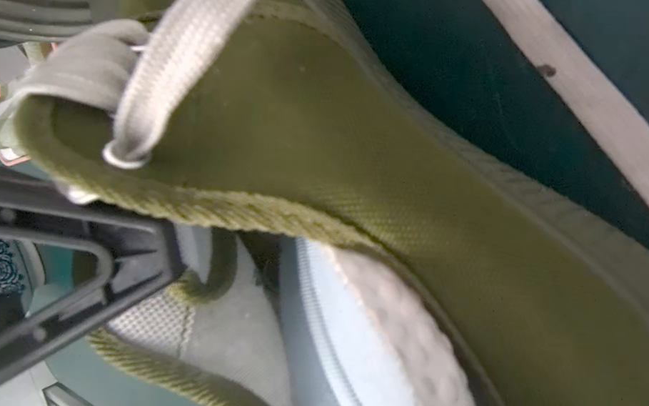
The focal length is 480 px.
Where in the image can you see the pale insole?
(365,369)

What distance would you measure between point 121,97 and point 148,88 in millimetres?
10

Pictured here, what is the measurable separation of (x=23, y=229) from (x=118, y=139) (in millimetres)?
40

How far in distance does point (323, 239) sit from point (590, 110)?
7.9 centimetres

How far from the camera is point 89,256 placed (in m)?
0.13

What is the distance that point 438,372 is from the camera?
3.01 inches

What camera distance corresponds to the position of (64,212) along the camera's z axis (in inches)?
4.85

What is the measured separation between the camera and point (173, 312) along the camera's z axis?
0.438 feet

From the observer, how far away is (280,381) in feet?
0.46

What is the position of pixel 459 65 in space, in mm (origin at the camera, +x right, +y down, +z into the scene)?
(43, -40, 145)

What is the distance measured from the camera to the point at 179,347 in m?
0.13

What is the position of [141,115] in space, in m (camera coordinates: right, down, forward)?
(-0.032, -0.015, 0.100)

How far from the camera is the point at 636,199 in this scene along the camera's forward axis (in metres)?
0.11

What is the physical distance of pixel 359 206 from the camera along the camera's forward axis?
9.0 cm

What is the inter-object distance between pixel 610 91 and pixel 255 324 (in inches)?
4.35
